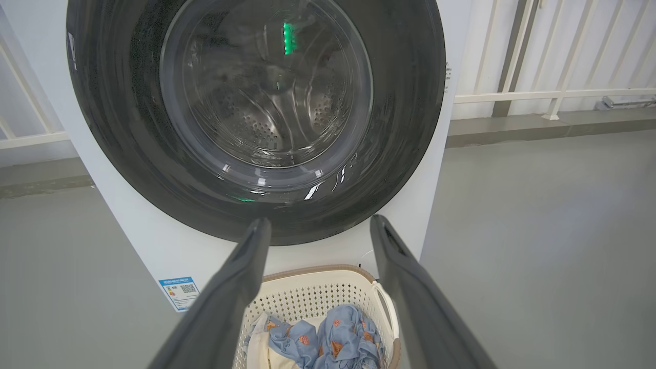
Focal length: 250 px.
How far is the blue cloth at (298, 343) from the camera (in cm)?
46.9
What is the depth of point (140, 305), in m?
0.591
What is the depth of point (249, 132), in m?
0.431
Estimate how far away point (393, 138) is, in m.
0.383
